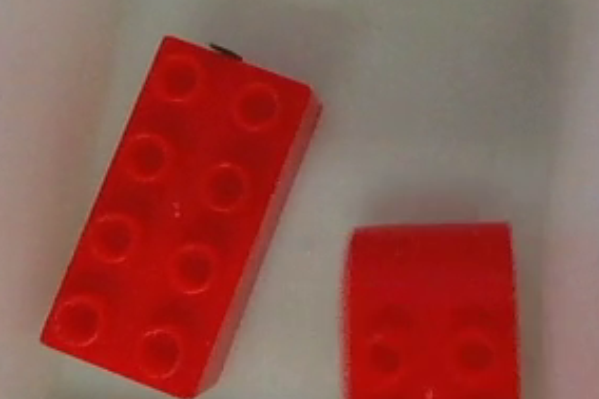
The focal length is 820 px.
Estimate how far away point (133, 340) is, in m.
0.151
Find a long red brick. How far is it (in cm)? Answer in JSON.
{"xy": [182, 212], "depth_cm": 15.4}
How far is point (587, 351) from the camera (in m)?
0.118
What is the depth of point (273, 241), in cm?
17.4
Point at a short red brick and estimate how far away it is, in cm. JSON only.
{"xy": [431, 351], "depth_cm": 14.9}
